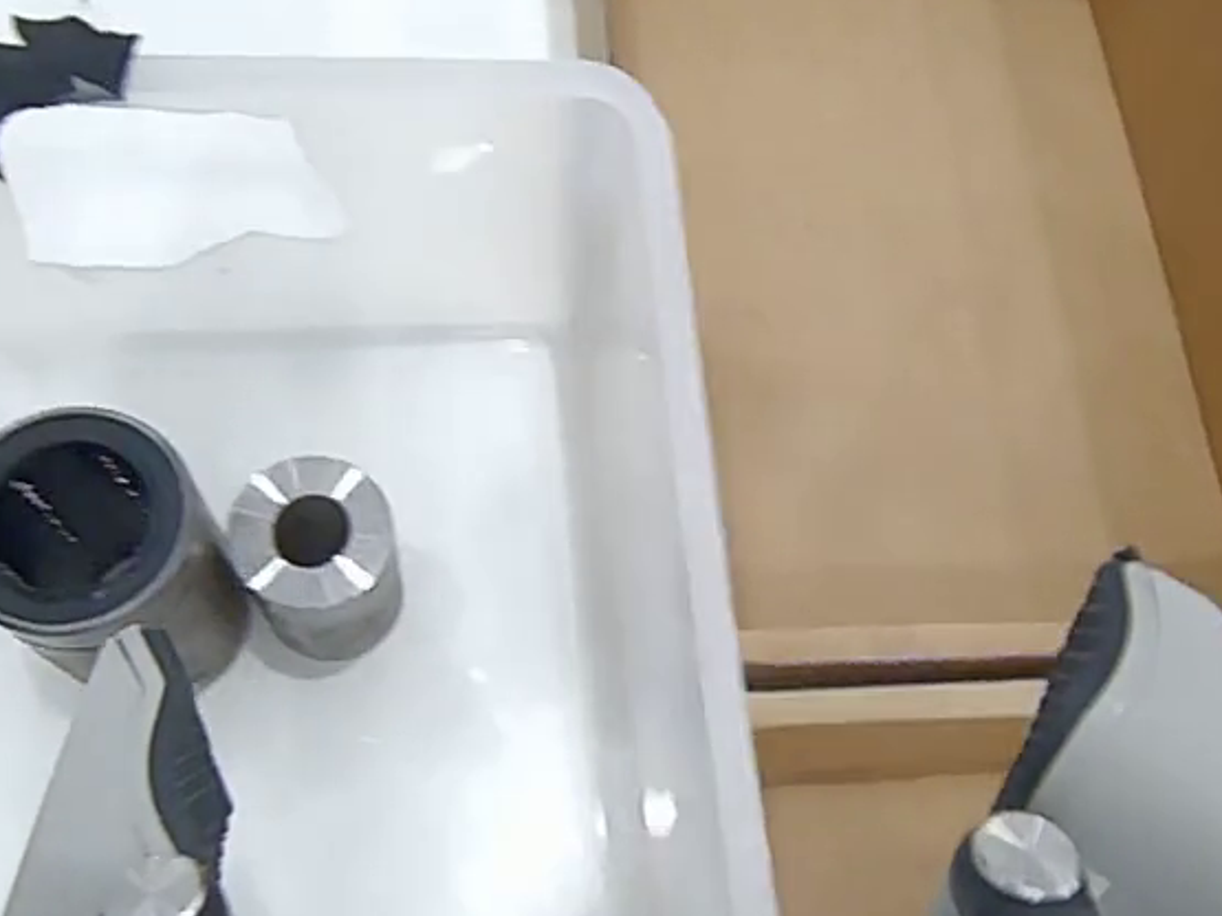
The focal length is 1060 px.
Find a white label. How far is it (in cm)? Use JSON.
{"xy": [164, 177], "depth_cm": 24.7}
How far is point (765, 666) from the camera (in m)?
0.235
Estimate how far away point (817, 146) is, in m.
0.362
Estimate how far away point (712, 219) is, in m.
0.347
